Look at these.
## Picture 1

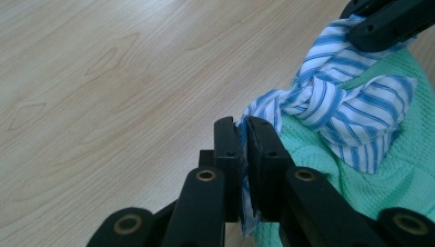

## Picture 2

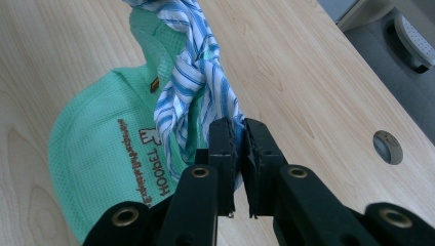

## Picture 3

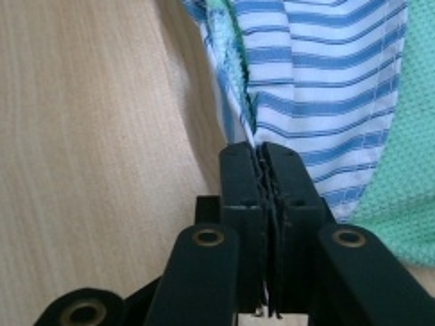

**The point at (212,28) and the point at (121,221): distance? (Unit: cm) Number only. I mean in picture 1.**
20.3

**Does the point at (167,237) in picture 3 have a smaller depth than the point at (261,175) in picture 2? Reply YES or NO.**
NO

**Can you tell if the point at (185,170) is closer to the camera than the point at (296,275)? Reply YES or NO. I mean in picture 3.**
NO

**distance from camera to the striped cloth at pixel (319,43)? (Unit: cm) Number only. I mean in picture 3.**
13.3

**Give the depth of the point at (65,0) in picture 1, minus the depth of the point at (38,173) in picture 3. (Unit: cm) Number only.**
11.6

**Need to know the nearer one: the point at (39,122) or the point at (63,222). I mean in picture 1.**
point at (63,222)

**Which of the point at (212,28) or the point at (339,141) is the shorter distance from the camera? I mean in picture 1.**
point at (339,141)

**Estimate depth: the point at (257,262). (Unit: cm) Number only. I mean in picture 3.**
7.7

